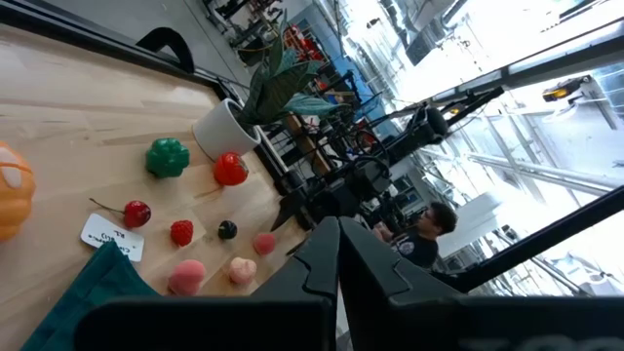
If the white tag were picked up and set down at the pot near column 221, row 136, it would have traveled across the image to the right.
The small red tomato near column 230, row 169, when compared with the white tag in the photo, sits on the right.
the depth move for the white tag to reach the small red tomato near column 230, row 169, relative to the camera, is farther
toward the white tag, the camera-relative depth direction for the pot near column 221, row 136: closer
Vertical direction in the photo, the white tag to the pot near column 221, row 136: up.
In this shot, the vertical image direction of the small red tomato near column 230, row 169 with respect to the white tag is up.
